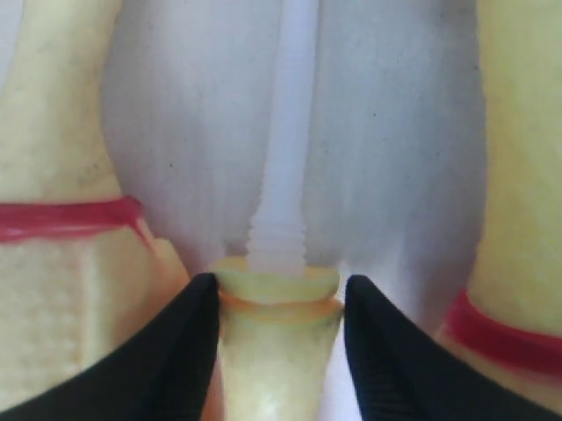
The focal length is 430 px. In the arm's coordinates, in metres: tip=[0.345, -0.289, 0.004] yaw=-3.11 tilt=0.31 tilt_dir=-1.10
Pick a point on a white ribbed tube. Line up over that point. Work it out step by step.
White ribbed tube: at (276, 245)
Where the gripper would land: (286, 306)
Error right in the picture ≈ -0.005 m
Error up in the picture ≈ 0.015 m
Picture right, in the arm's axes = (cos(yaw), sin(yaw)) = (cos(-3.11), sin(-3.11)) = (-1.000, -0.032)
Picture up, in the arm's axes = (-sin(yaw), cos(yaw)) = (0.032, -1.000)
Move = error right * picture right + error up * picture up = -0.005 * (-1.000, -0.032) + 0.015 * (0.032, -1.000) = (0.005, -0.015) m
Target = tip + move = (0.345, -0.289) + (0.005, -0.015) = (0.350, -0.304) m
Length of the move = sqrt(0.005^2 + (-0.015)^2) = 0.016 m
Lined up before moving (within 0.02 m)? 0.016 < 0.02, so yes
